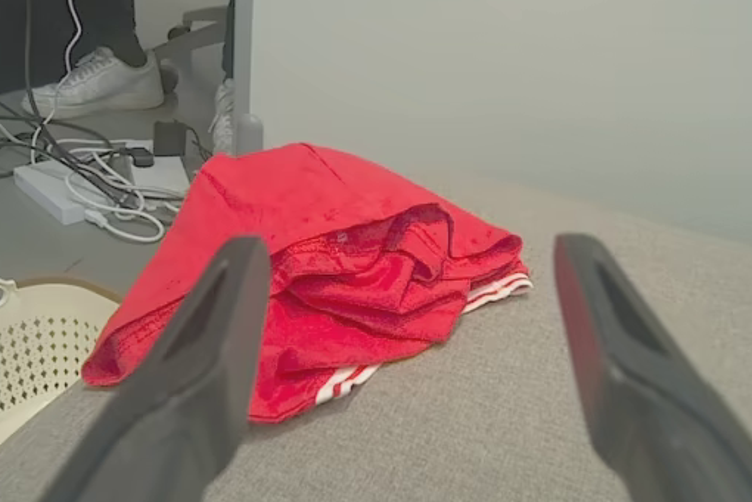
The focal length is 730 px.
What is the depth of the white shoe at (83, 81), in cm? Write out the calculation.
Physical size ≈ 27.4 cm
Opposite edges: (35, 87), (160, 74)
Size in pixels = √((160 - 35)² + (87 - 74)²) = 126 px
Depth = focal length × physical size / size in pixels = 730 × 27.4 / 126 = 158.7 cm
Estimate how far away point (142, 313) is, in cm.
35.4
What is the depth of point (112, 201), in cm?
123.3
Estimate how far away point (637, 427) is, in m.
0.08
